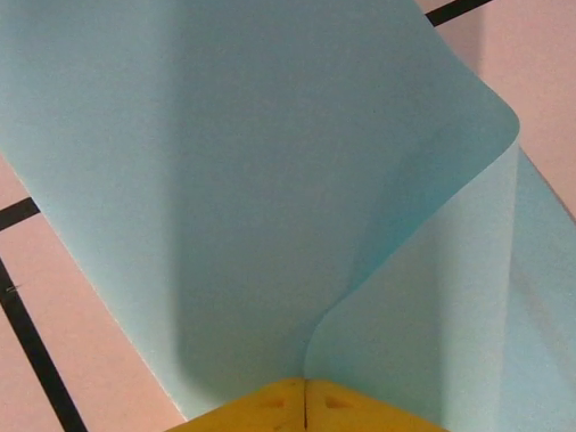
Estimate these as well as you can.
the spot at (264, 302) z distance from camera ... 97 mm
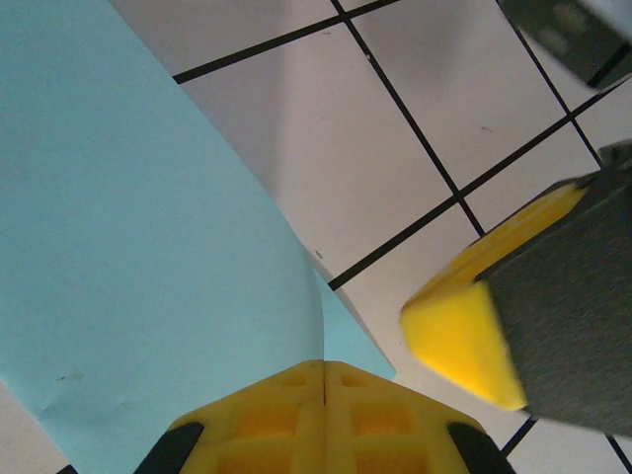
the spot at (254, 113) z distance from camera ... 158 mm
